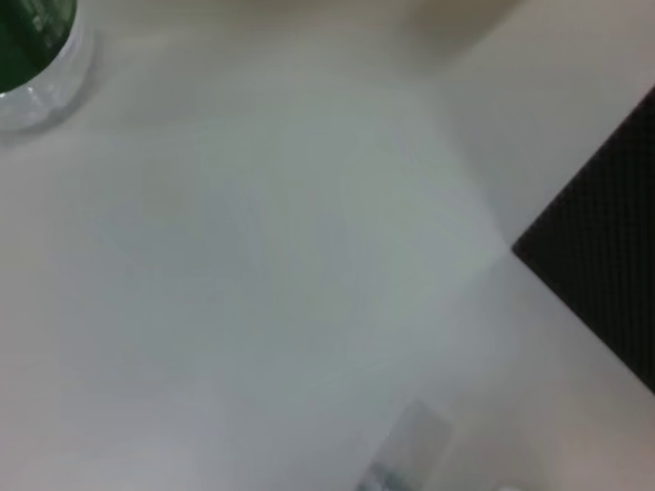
If I'm looking through this camera, how far away is the point at <137, 223>?
a: 0.13 m
b: 0.08 m
c: 0.40 m
d: 0.23 m

d: 0.23 m

How much distance separates the camera from the point at <25, 299>?
a: 0.22 m
b: 0.12 m

a: 0.22 m

depth of the point at <597, 485>
a: 0.21 m
b: 0.13 m
c: 0.35 m
d: 0.59 m

a: 0.21 m

Quick sanity check: the point at <636, 394> more than 0.1 m out from the camera?
a: No
b: Yes

b: Yes

